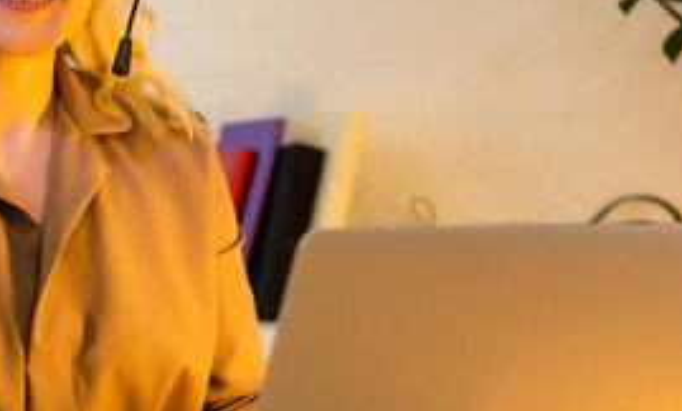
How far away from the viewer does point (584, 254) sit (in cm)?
141

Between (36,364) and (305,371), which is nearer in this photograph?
(305,371)

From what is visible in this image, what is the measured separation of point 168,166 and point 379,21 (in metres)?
1.29

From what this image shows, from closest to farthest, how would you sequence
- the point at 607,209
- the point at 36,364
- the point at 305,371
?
1. the point at 305,371
2. the point at 36,364
3. the point at 607,209

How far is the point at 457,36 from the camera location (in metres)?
3.35

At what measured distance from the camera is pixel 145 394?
207 centimetres

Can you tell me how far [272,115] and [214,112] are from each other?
127mm

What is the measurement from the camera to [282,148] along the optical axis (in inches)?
133

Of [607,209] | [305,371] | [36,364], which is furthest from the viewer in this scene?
[607,209]

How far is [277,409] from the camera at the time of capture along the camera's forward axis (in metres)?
1.31

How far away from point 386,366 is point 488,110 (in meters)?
2.00

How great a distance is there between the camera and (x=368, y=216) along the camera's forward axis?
137 inches

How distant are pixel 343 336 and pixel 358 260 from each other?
50 millimetres

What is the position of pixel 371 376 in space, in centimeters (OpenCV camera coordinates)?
(2, 11, 133)

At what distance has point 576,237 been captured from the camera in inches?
55.1

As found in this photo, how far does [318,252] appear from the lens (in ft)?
4.15

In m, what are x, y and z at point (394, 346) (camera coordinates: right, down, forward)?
(0.03, 0.09, 1.33)

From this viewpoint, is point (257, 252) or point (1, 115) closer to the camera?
point (1, 115)

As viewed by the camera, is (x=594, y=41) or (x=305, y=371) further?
(x=594, y=41)

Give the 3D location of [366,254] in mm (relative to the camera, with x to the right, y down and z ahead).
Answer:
(15, 29, 1288)

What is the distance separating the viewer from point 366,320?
1.31 meters

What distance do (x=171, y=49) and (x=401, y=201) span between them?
541 millimetres

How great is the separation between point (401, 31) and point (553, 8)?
0.93 feet
